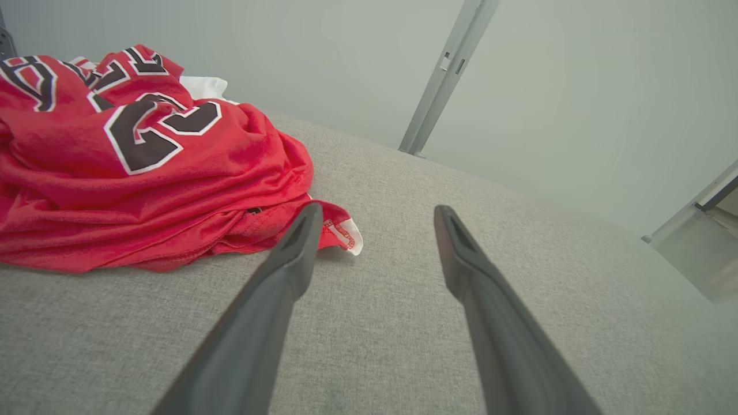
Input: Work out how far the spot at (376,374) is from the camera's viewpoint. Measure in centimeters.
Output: 17 cm
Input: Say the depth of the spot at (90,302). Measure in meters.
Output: 0.15 m
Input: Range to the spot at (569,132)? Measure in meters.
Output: 0.73 m
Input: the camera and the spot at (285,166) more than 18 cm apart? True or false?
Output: true
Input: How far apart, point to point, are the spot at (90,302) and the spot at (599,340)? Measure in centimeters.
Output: 39 cm
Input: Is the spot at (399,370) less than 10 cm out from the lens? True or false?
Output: false
